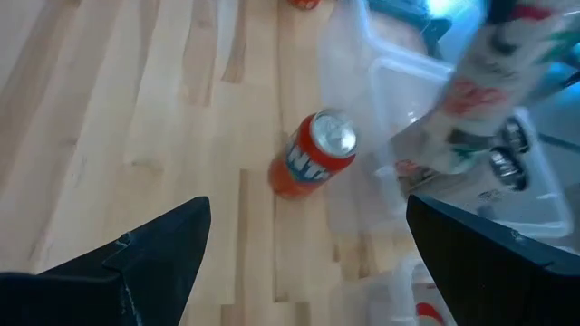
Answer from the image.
aim check on the red soda can at [317, 153], tolerance 2.7 centimetres
Return a boolean.
Answer: False
how far forward along the tool axis is the red soda can at [317, 153] relative to the finger tips
Give it in centimetres.
Answer: 16.9 centimetres
